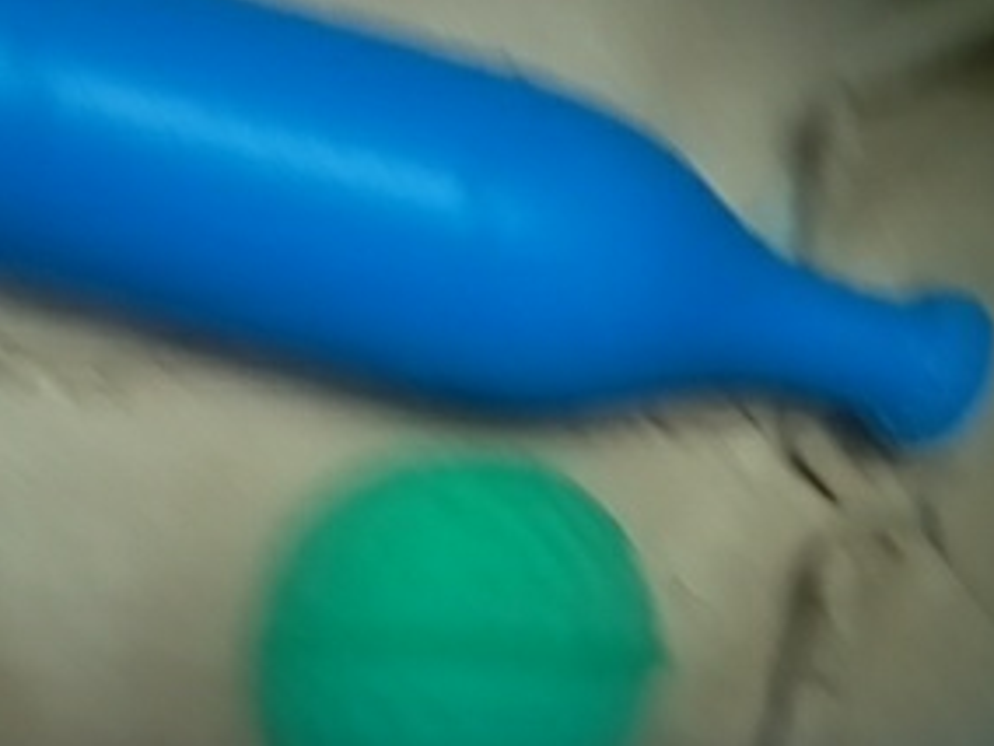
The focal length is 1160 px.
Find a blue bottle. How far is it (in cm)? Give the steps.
Location: (183, 155)
Edge pixels: (388, 385), (480, 69)
Size in pixels = sqrt((480 - 388)^2 + (385 - 69)^2) = 329 px
Actual size ≈ 3.2 cm
Distance = focal length * actual size / size in pixels = 1160 * 3.2 / 329 = 11.3 cm
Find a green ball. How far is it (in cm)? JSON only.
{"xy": [456, 639], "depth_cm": 10.1}
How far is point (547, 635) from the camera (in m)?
0.10
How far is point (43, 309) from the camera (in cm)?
12.9
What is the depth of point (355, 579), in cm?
10.4
